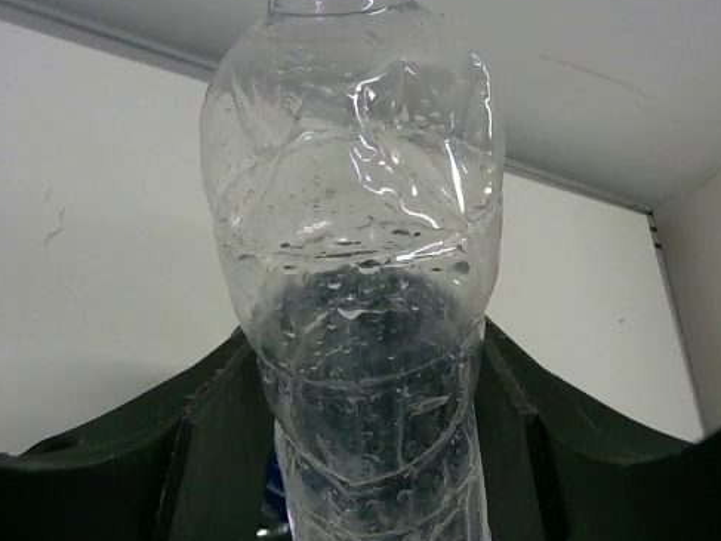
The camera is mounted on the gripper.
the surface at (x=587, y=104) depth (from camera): 73.5 centimetres
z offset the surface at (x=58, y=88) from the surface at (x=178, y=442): 49.4 centimetres
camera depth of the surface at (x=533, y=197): 77.8 centimetres
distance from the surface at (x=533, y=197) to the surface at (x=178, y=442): 75.7 centimetres
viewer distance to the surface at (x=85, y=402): 45.7 centimetres
